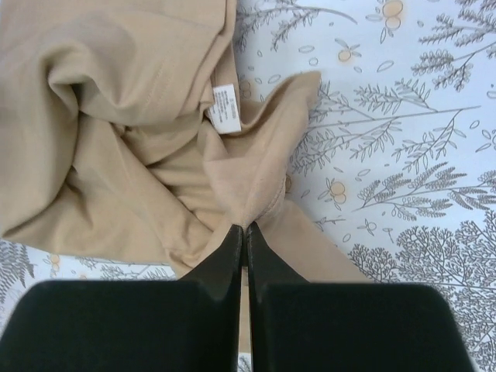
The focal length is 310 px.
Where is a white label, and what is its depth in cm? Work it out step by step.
Pixel: (225, 116)
Endpoints: (218, 86), (227, 132)
Span in the image = √((227 - 218)² + (132 - 86)²) = 47 px
True span ≈ 3.1 cm
Distance from the camera = focal length · true span / span in the image = 310 · 3.1 / 47 = 20.4 cm
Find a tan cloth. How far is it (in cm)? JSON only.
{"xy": [118, 170], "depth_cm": 24.4}
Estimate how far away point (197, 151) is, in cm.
23.9
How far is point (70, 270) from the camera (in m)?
0.316
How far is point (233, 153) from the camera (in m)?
0.219
